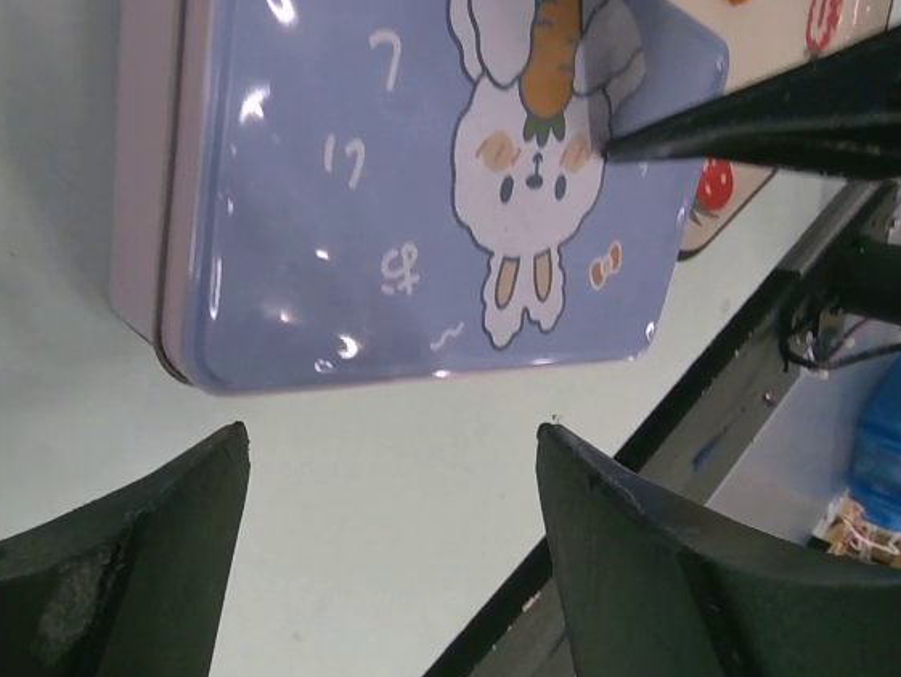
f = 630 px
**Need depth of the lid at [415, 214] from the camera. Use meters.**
0.154 metres

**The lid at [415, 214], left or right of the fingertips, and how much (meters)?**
right: 0.006 metres

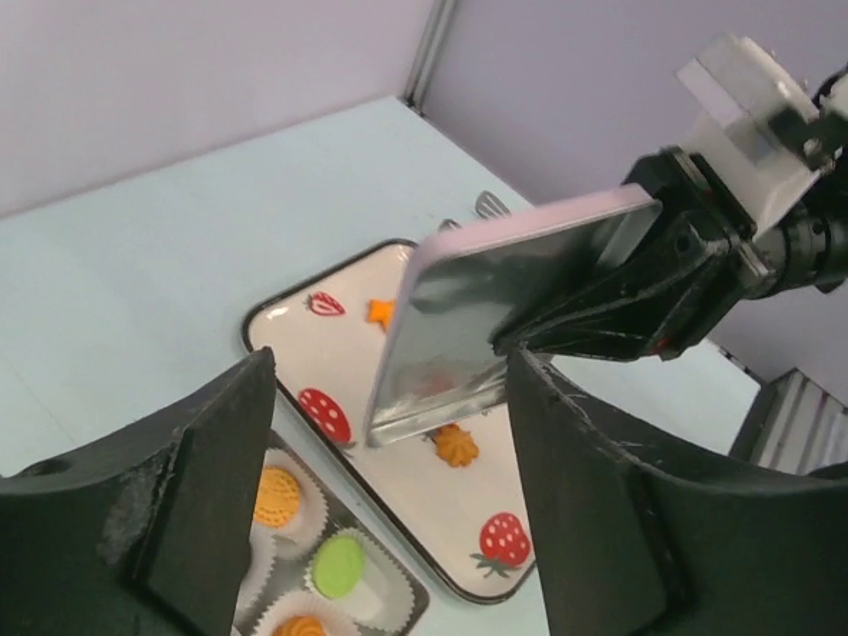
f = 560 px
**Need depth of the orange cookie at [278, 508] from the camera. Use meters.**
0.450 metres

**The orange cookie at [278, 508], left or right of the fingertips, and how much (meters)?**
left: 0.093 metres

